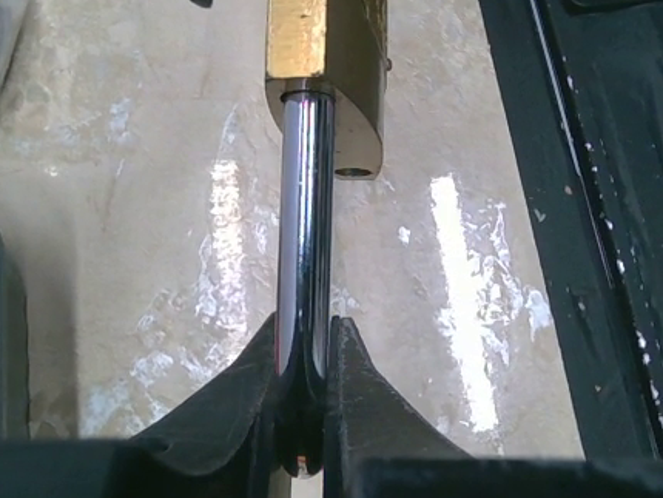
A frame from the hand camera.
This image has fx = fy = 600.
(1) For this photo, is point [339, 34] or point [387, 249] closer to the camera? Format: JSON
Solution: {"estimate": "point [339, 34]"}
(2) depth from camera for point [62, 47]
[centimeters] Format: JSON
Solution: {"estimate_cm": 36.4}
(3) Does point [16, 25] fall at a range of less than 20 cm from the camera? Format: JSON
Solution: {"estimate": false}
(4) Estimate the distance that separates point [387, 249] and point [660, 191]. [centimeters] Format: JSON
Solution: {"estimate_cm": 15.7}
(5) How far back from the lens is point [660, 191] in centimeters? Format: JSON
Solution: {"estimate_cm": 33.0}
